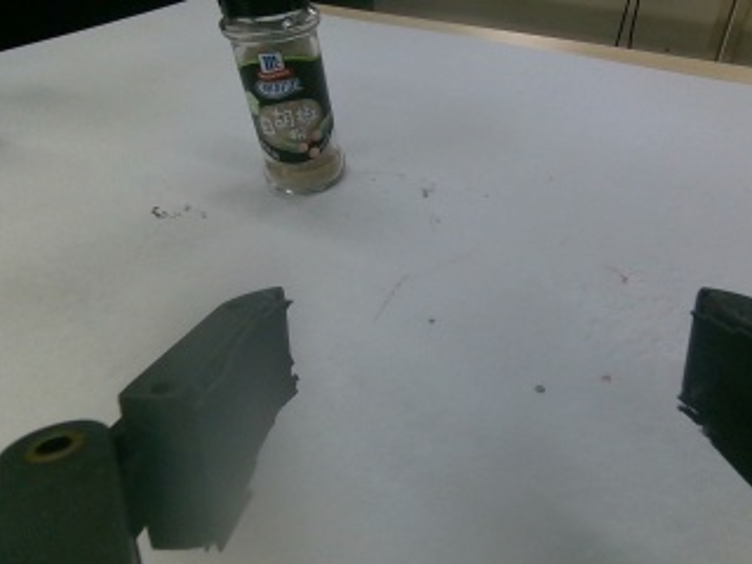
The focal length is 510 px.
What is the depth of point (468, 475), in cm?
14.0
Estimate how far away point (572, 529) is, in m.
0.129
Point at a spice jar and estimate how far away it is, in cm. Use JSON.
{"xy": [266, 27], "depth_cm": 20.3}
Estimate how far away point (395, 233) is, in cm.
22.7
